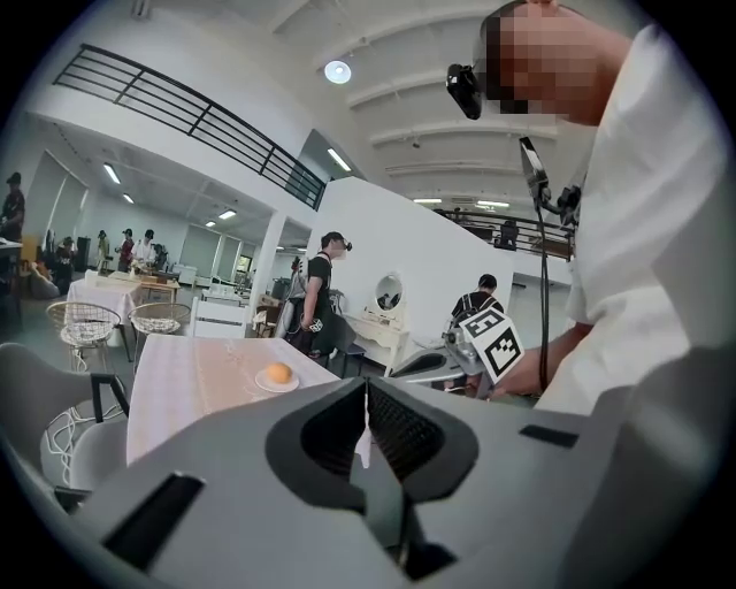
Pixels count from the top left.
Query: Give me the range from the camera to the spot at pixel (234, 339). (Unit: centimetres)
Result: I'd estimate 74.8 centimetres.
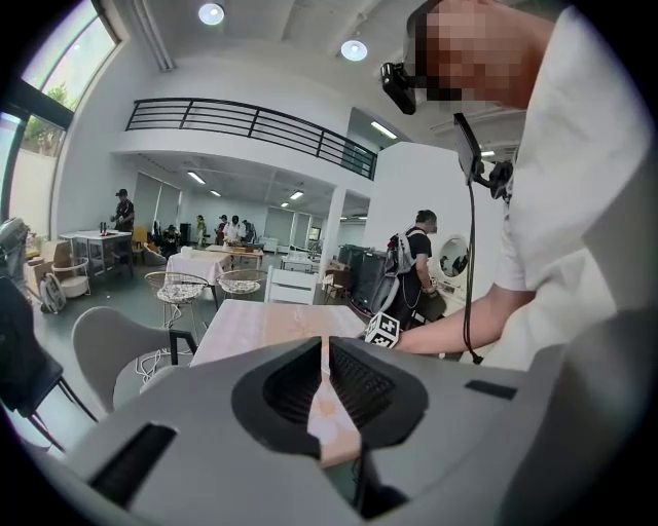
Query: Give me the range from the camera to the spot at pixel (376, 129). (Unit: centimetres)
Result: I'd estimate 454.7 centimetres.
